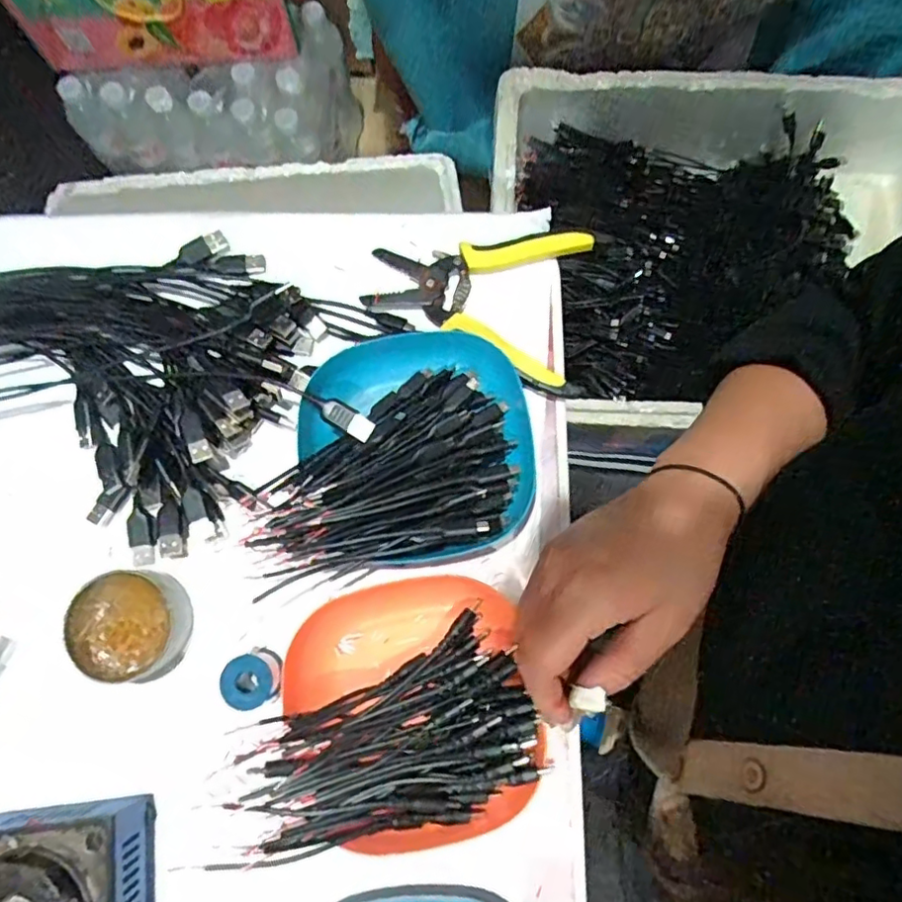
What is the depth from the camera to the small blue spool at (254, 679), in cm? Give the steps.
Edge pixels: (219, 680), (280, 680)
Real size across the line of sight: about 3.6 cm
Size in pixels = 280 - 219 = 61 px
Focal length: about 610 px
Depth = focal length * real size / size in pixels = 610 * 3.6 / 61 = 36.0 cm
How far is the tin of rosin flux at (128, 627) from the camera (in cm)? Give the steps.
Edge pixels: (63, 627), (193, 627)
Real size across the line of sight: about 7.8 cm
Size in pixels = 193 - 63 = 130 px
Depth = focal length * real size / size in pixels = 610 * 7.8 / 130 = 36.6 cm
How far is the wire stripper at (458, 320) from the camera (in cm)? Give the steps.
Edge pixels: (372, 252), (592, 250)
Real size across the line of sight: about 14.8 cm
Size in pixels = sqrt((592 - 372)^2 + (252 - 250)^2) = 220 px
Depth = focal length * real size / size in pixels = 610 * 14.8 / 220 = 41.0 cm
